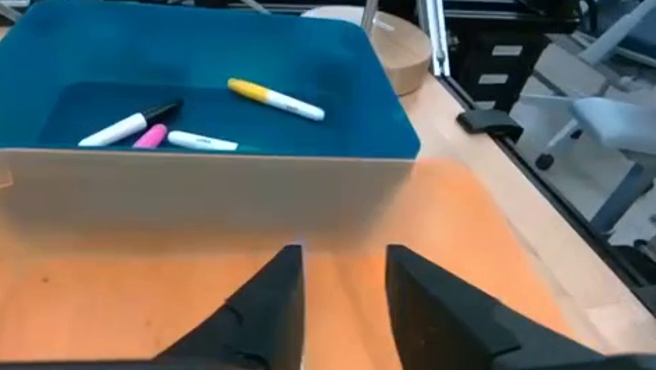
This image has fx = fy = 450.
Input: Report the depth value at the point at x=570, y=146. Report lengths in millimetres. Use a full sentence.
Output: In this image, the depth of the point at x=570, y=146 is roughly 1902mm.
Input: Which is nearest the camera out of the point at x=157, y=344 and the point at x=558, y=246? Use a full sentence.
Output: Checking the point at x=157, y=344 against the point at x=558, y=246, the one with less depth is the point at x=157, y=344.
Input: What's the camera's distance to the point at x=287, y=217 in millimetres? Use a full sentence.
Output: The distance between the lens and the point at x=287, y=217 is 249mm.
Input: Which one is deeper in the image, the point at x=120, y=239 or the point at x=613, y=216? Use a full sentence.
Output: Of the point at x=613, y=216 and the point at x=120, y=239, the one with the larger depth is the point at x=613, y=216.
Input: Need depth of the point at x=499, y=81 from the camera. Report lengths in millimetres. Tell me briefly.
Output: Measured from the camera, the point at x=499, y=81 is 652mm away.
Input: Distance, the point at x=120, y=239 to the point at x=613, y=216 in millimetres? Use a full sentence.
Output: The vector from the point at x=120, y=239 to the point at x=613, y=216 has a length of 712mm.
